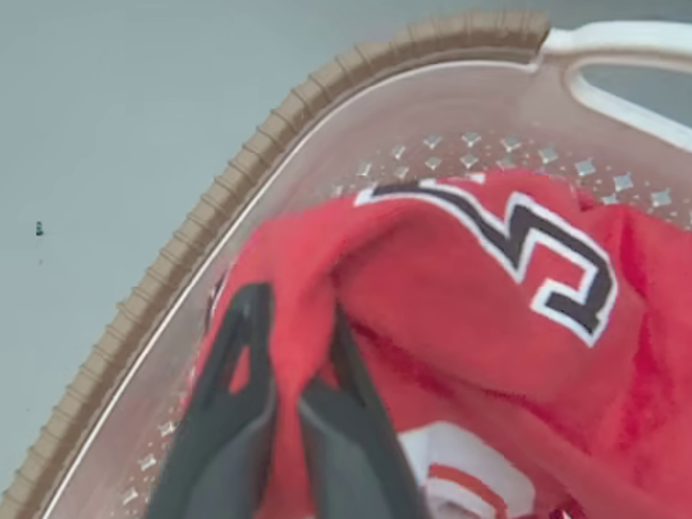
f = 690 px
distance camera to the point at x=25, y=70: 40.5 centimetres
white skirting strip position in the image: Can't see any white skirting strip
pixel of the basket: x=191, y=235
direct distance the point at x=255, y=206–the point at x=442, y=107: 6.8 centimetres
